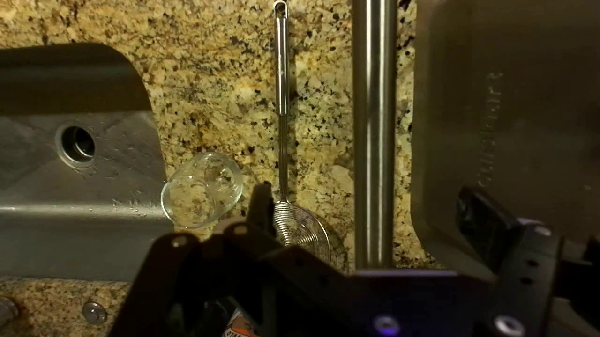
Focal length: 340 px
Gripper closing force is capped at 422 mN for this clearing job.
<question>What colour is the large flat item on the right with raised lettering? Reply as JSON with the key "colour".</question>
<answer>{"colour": "dark brownish grey"}</answer>
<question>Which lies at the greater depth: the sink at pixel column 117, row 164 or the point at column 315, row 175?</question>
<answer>The sink at pixel column 117, row 164 is the farther one.</answer>
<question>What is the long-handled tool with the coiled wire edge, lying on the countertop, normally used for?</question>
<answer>It is normally used for straining, such as holding back ice and solids while pouring a drink.</answer>
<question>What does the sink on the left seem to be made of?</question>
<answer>It seems to be made of stainless steel or a similar metal.</answer>
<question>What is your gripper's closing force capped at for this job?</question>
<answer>422 mN</answer>
